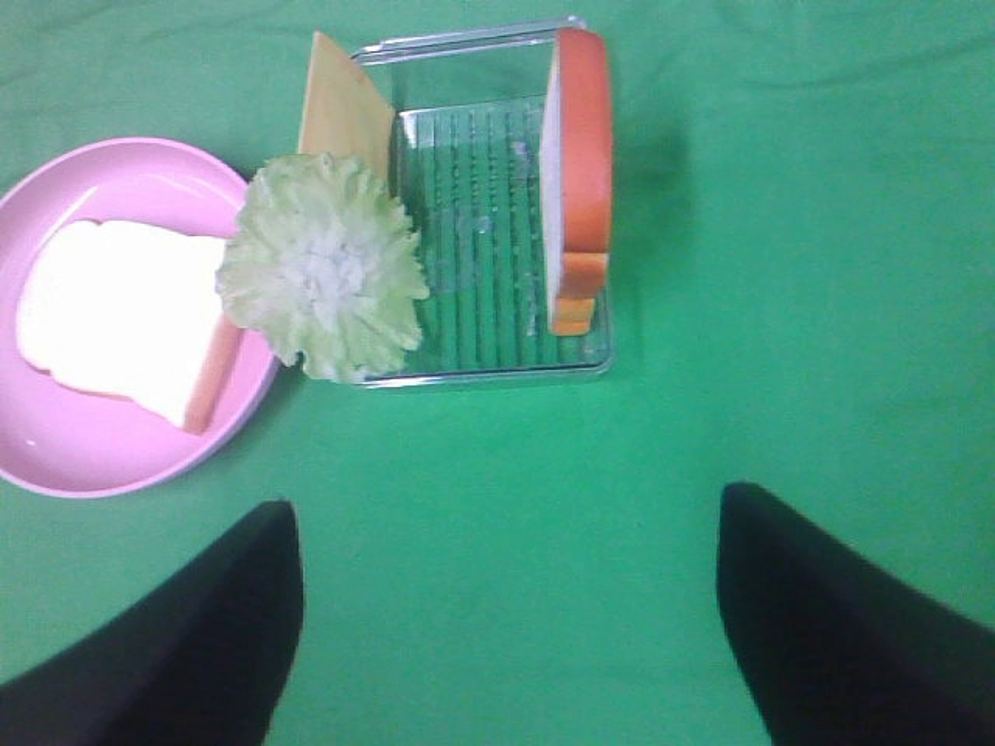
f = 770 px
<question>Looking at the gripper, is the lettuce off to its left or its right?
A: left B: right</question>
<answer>A: left</answer>
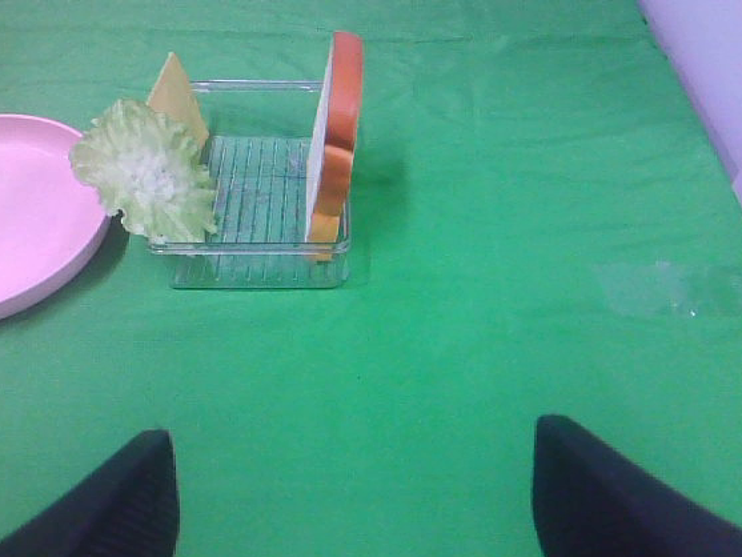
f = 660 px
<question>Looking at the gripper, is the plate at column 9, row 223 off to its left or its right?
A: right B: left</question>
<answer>B: left</answer>
